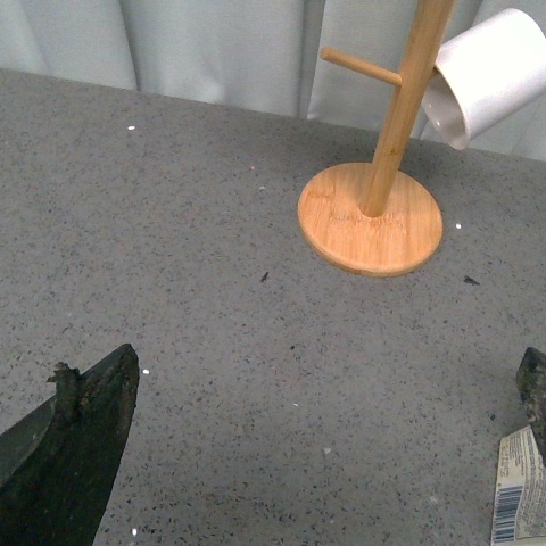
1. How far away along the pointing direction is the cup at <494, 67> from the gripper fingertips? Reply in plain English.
In the pointing direction, the distance still to close between the jaws and the cup at <494, 67> is 242 millimetres.
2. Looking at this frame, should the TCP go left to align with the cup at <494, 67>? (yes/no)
No.
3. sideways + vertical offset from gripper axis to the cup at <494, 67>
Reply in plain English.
To line the gripper up with the cup at <494, 67> in its own frame, it should move 127 millimetres to the right and 40 millimetres up.
